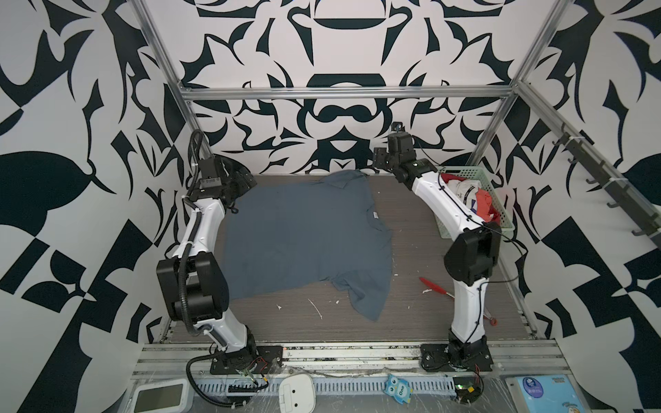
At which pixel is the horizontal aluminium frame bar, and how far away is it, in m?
(182, 88), 0.936 m
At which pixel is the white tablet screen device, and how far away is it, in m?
(163, 393), 0.858 m
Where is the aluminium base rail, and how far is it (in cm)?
(155, 359), 76.7 cm
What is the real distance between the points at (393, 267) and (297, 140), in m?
0.667
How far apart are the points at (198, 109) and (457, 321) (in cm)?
112.7
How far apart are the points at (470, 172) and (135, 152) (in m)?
1.271
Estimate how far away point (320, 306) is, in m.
0.857
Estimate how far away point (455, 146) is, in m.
1.156
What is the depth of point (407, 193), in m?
1.172
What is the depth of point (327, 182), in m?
1.182
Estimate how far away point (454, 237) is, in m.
0.563
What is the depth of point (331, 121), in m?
1.065
